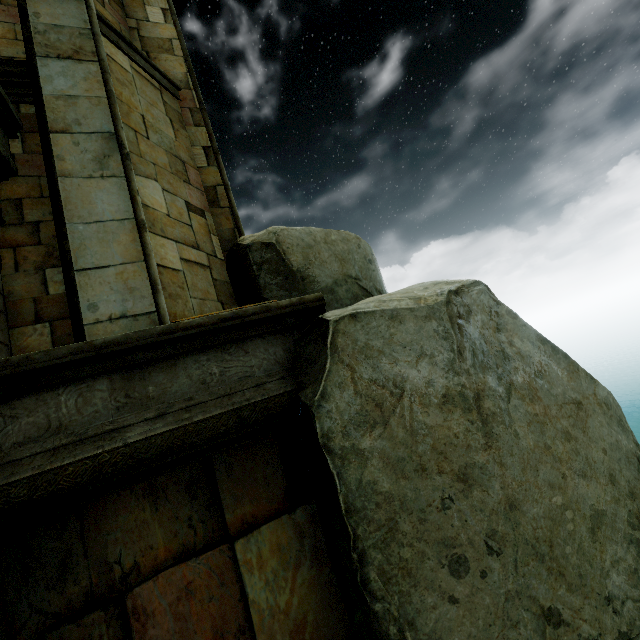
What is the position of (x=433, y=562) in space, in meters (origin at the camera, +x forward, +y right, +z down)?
(2.58, 0.92, 1.96)

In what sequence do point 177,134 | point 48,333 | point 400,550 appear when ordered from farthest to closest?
point 177,134 → point 48,333 → point 400,550

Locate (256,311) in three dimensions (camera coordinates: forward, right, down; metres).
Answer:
(3.36, -0.67, -0.09)

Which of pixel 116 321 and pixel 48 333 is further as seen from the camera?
pixel 48 333

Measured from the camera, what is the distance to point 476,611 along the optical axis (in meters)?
2.52

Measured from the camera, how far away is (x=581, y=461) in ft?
10.5

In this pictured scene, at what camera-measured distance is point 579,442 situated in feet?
10.8

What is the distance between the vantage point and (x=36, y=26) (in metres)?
3.86

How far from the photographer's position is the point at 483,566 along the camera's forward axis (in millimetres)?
2613

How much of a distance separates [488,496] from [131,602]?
117 inches

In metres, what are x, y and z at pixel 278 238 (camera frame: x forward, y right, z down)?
(4.38, -0.57, -1.12)

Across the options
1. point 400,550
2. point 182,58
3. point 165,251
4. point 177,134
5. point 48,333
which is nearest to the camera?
point 400,550

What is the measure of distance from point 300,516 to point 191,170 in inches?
203

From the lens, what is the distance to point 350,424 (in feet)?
9.24

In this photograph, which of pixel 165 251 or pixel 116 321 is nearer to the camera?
pixel 116 321

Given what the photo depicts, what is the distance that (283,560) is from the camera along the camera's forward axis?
283 cm

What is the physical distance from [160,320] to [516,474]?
3.68 metres

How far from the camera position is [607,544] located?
299 centimetres

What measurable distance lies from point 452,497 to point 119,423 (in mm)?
2930

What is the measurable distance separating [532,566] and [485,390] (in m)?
1.45

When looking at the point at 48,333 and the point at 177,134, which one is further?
the point at 177,134

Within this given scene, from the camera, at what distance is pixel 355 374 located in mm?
2939

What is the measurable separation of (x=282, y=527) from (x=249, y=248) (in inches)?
128
